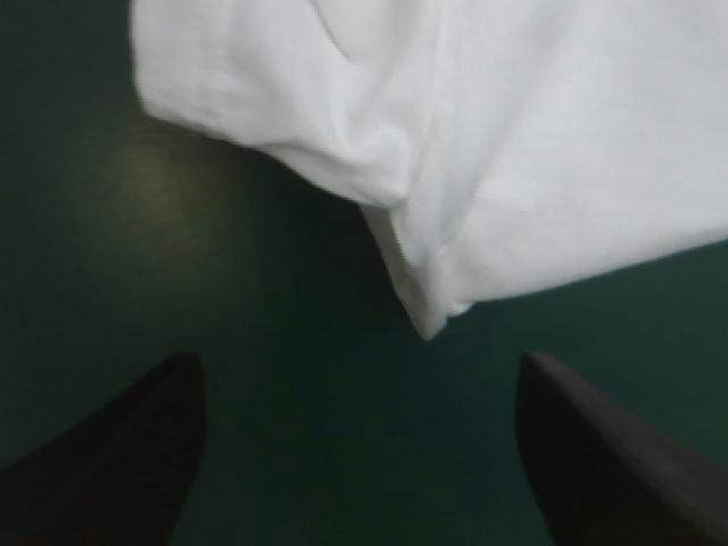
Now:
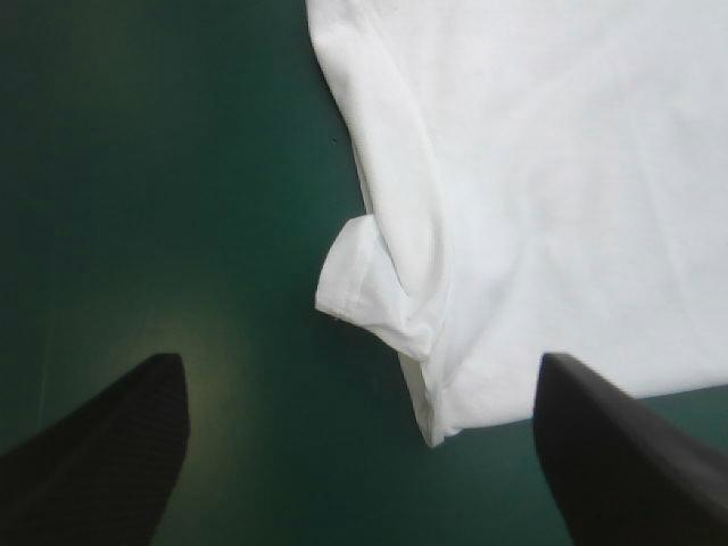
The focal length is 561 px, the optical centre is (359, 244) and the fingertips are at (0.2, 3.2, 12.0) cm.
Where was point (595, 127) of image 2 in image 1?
out of view
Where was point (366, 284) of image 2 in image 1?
[238, 42]
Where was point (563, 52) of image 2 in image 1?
out of view
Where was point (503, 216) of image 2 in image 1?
out of view
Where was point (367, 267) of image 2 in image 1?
[233, 1]
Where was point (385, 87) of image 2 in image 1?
out of view
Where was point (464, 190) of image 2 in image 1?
out of view
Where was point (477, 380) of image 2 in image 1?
[504, 217]
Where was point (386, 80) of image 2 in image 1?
out of view
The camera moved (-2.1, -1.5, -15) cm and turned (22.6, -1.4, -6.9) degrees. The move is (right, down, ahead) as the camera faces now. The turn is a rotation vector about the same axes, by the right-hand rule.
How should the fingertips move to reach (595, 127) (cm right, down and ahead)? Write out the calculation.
Match in image 1: out of view, so can't triangulate
Depth by eye ≈ 30.2 cm
Right of the camera = (x - centre x) × depth / focal length = (595 - 359) × 30.2 / 561 = 12.7 cm
Down from the camera = (y - centre y) × depth / focal length = (127 - 244) × 30.2 / 561 = -6.3 cm
Offset = (right, down, depth) - fingertips = (12.7, -6.3, 30.2) - (0.2, 3.2, 12.0) = (12.5, -9.5, 18.2) cm
Between the fingers? no
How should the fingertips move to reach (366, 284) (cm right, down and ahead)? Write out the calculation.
Match in image 1: (238, 42)
Lens distortion: small
With the camera's turn undone = (238, 42) rotated by (-22.6, 1.4, 6.9) degrees = (270, 260)
Parallax in x = 270 - 366 = -96 px
Pixels from centre = 270 - 359 = -89 px
Depth = (focal length × move right - pixels from centre × move ahead) / parallax = (561 × (-2.1) - (-89) × (-15)) / (-96) = (-1178.1 - 1335) / (-96) = -2513.1 / (-96) = 26.2 cm
Right of the camera = (x - centre x) × depth / focal length = (366 - 359) × 26.2 / 561 = 0.3 cm
Down from the camera = (y - centre y) × depth / focal length = (284 - 244) × 26.2 / 561 = 1.9 cm
Offset = (right, down, depth) - fingertips = (0.3, 1.9, 26.2) - (0.2, 3.2, 12.0) = (0.1, -1.3, 14.2) cm
Between the fingers? no
